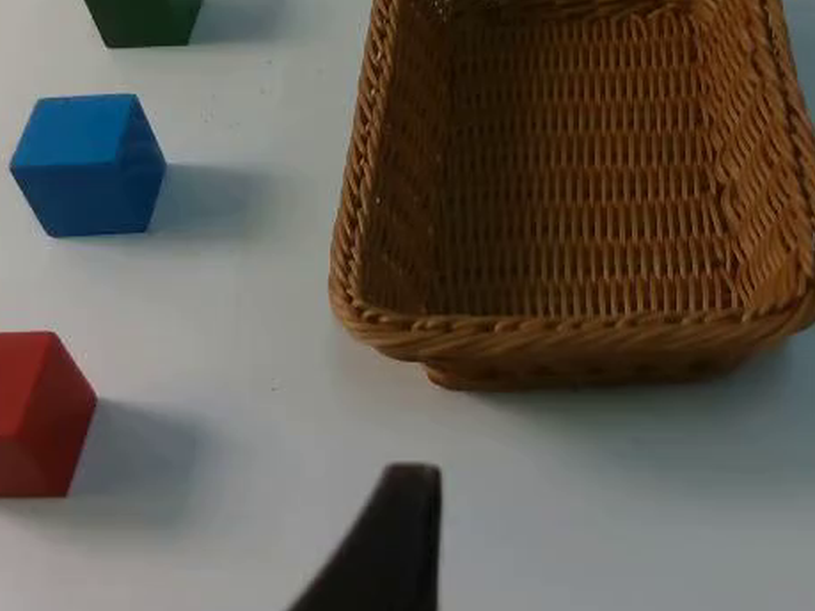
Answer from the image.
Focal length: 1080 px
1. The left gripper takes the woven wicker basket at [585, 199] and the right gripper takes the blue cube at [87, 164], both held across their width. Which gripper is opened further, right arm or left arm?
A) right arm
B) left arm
B) left arm
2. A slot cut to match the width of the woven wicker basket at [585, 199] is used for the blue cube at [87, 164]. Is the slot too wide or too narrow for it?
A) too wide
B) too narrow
A) too wide
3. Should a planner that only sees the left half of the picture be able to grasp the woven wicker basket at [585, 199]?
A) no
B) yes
A) no
